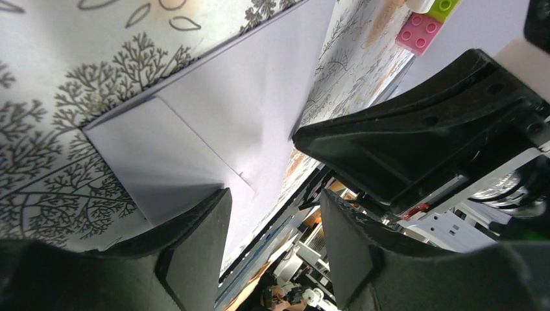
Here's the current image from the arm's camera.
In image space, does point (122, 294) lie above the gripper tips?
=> No.
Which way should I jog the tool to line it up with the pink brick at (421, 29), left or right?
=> Right.
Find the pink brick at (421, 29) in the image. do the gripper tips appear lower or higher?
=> Lower.
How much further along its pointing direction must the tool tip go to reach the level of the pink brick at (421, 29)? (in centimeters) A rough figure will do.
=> 20cm.
